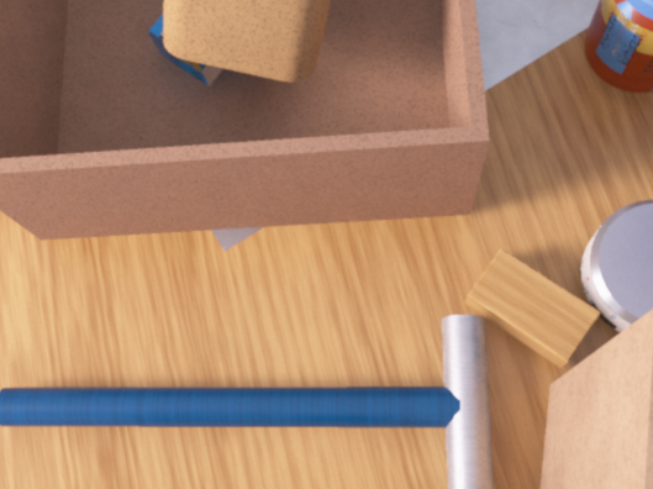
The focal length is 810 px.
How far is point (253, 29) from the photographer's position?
0.50m

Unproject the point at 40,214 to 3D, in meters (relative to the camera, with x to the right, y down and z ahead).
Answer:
(-0.184, -0.019, 0.521)

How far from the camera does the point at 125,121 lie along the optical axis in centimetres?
59.1

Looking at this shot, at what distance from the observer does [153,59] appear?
1.981 feet

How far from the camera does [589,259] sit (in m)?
0.51

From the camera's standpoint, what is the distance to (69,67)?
1.995 ft

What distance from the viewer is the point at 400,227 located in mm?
552

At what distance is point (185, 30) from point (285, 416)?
9.70 inches

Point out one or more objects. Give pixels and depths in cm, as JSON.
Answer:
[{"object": "bin", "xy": [243, 3], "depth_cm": 48.4}]

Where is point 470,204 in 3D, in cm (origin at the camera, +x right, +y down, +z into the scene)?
(9.4, -2.6, 53.1)

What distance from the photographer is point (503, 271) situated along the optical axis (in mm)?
513

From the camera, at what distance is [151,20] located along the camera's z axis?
24.19 inches
